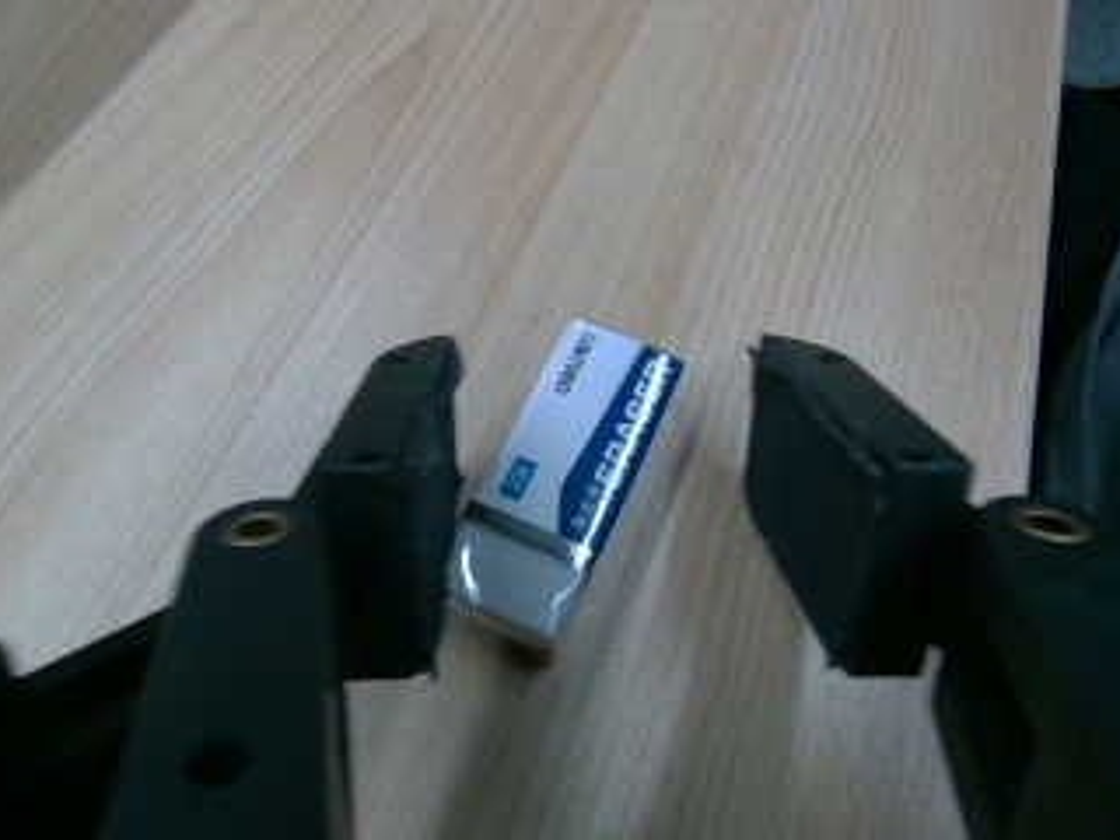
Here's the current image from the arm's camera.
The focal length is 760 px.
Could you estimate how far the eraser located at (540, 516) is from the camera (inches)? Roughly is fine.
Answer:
The range from the camera to the eraser located at (540, 516) is 4 in.
